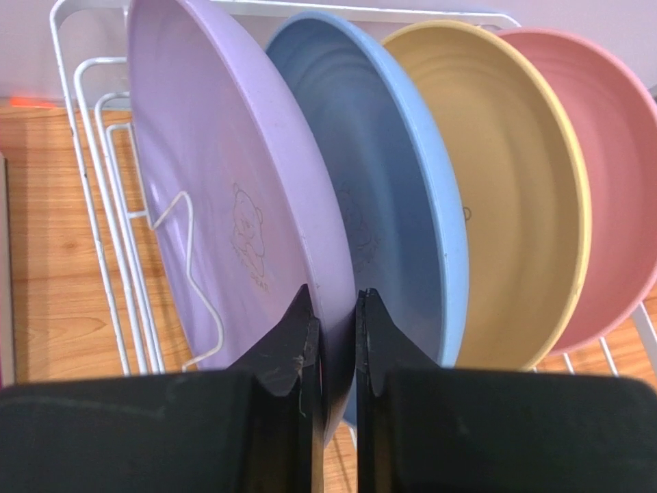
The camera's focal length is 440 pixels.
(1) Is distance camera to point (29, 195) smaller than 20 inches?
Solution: Yes.
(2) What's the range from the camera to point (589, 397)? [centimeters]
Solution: 3.2 centimeters.
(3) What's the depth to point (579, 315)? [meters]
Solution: 0.249 meters.
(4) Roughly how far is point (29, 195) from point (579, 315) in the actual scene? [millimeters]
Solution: 341 millimeters.
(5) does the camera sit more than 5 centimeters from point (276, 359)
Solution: Yes.
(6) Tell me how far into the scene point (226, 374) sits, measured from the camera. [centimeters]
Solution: 3.5 centimeters.
